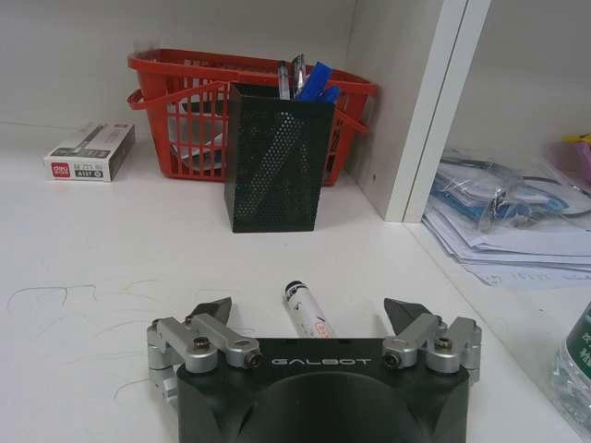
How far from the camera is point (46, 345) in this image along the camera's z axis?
18.0cm

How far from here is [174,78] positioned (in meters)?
0.33

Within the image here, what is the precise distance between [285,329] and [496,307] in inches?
6.02

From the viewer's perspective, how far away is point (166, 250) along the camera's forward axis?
0.875ft

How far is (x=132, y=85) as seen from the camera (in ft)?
1.58

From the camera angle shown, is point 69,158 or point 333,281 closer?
point 333,281

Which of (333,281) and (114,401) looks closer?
(114,401)

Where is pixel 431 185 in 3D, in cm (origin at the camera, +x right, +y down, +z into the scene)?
(13.2, -3.7, 34.0)

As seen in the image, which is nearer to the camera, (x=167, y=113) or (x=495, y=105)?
(x=167, y=113)

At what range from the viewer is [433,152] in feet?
1.07

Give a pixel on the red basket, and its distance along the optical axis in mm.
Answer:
(186, 102), 333 mm

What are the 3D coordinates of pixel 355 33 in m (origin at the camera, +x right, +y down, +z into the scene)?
(0.082, -0.246, 0.464)

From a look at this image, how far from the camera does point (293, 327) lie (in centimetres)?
21.3

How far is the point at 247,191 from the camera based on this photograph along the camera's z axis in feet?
0.94

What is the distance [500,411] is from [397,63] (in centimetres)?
29.4

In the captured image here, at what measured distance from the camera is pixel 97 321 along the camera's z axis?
7.82 inches

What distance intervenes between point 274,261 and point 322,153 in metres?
0.09

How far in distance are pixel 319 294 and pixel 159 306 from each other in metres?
0.10
